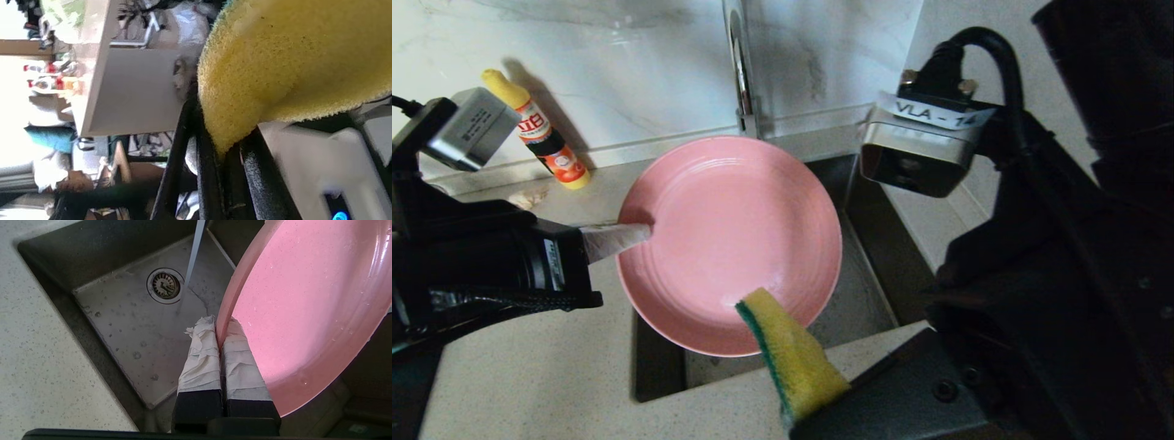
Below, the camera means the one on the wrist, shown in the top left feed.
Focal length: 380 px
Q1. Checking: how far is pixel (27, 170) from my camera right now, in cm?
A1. Approximately 404.0 cm.

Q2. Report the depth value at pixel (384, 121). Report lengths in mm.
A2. The camera is 1046 mm from pixel (384, 121).

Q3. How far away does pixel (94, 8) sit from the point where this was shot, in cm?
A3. It's 133.8 cm away.

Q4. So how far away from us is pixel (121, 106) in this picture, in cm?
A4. The depth is 179.4 cm.

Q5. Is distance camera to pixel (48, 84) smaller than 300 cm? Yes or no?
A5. yes

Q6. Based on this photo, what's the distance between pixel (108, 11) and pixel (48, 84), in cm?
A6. Roughly 54.8 cm in a straight line.

